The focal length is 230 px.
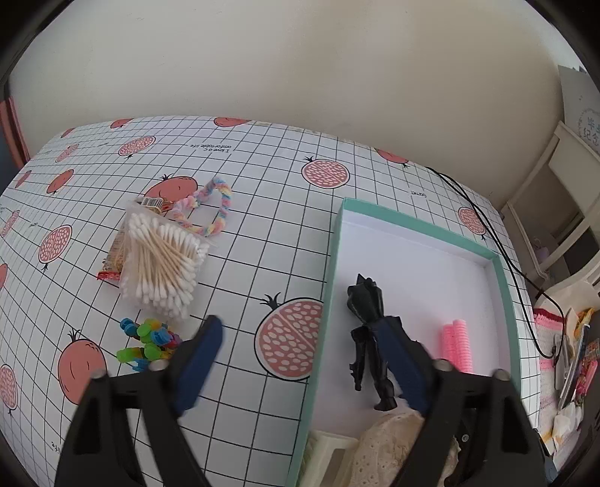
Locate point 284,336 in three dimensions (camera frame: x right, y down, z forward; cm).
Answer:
(-1.1, 6.1, 17.1)

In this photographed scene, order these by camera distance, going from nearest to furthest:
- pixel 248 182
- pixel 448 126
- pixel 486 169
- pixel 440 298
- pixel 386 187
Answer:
pixel 440 298, pixel 248 182, pixel 386 187, pixel 448 126, pixel 486 169

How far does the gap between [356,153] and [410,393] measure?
0.354 meters

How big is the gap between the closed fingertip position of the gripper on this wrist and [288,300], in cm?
5.8

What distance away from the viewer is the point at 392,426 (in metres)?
0.108

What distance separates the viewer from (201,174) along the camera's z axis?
260mm

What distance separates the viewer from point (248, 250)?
0.209m

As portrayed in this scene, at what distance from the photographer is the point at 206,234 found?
205mm

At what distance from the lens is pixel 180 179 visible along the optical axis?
0.826ft

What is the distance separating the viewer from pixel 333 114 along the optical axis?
14.86 inches

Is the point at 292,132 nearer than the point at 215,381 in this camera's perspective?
No

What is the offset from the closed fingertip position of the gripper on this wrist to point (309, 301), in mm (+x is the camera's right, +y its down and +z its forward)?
(9, 2, 59)

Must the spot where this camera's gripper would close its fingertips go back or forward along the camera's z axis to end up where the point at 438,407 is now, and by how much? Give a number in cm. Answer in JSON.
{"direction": "back", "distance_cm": 8.2}

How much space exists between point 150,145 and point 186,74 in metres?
0.202

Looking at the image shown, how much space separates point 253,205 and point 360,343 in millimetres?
174

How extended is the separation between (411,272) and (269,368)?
165 mm

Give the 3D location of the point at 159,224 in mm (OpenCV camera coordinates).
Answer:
(-112, -27, 159)

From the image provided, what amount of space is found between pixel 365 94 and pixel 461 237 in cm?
30.3

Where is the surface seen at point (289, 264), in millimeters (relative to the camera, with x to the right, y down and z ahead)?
(-8, 6, 207)

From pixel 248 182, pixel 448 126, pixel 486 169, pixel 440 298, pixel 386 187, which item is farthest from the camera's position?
pixel 486 169

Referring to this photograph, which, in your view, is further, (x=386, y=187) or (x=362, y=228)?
(x=386, y=187)

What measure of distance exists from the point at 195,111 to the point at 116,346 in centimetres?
48.2

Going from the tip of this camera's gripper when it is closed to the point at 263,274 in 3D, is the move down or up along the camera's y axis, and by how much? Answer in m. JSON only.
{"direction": "up", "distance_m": 0.021}

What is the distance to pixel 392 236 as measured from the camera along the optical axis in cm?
23.9

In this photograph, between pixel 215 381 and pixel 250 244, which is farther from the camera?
pixel 250 244

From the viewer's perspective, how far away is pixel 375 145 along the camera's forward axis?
409 millimetres

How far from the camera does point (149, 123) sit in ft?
1.104
